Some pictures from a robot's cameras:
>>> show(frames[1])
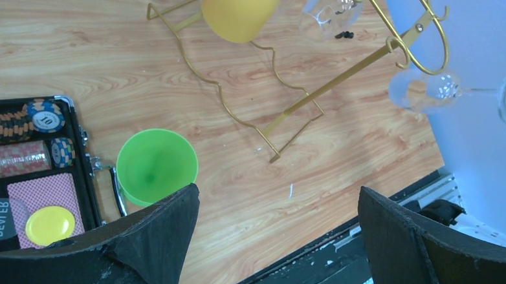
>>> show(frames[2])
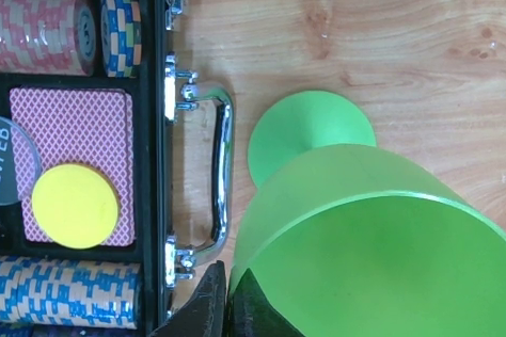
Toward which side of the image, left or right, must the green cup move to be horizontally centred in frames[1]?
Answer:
Right
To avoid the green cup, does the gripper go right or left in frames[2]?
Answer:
Left
